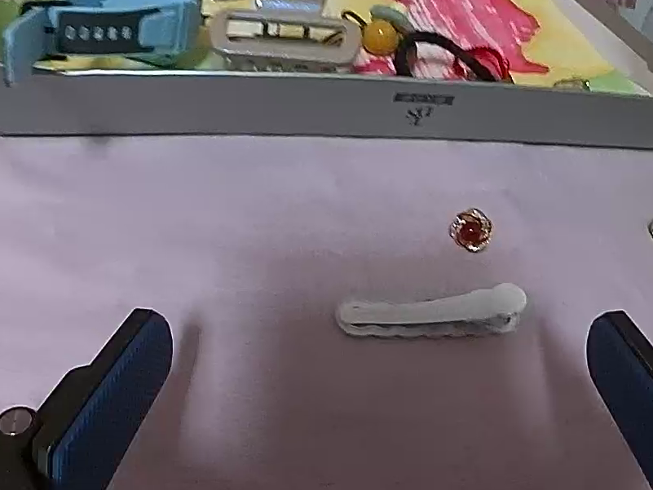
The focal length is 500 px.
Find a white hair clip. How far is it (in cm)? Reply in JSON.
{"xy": [431, 312], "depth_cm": 14.5}
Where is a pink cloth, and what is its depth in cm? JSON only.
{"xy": [226, 225], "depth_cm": 15.8}
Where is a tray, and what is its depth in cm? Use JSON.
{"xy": [340, 115], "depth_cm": 18.8}
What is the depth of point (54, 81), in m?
0.151
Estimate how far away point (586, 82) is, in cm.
27.7
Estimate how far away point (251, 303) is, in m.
0.140
